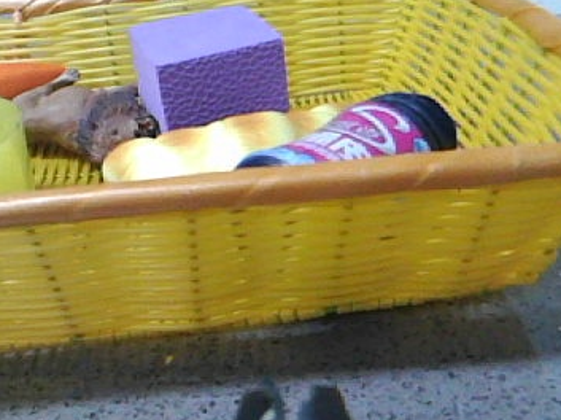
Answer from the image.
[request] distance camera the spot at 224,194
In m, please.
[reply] About 0.196m.
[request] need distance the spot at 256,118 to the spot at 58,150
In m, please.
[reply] Straight line: 0.141m.
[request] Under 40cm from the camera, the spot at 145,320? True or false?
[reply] true
